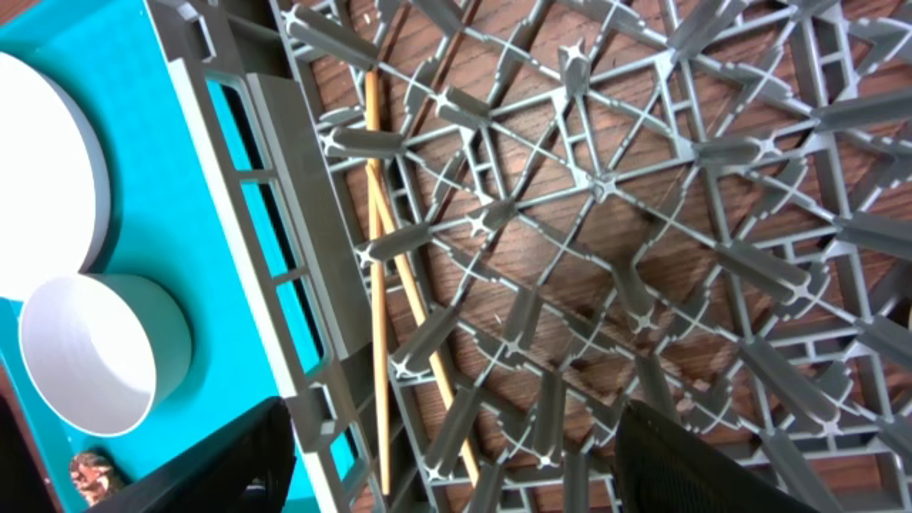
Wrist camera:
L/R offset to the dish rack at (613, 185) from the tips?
Right 0.086 m.
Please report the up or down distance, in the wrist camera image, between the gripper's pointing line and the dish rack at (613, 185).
Up 0.001 m.
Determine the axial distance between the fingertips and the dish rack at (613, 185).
0.172 m.
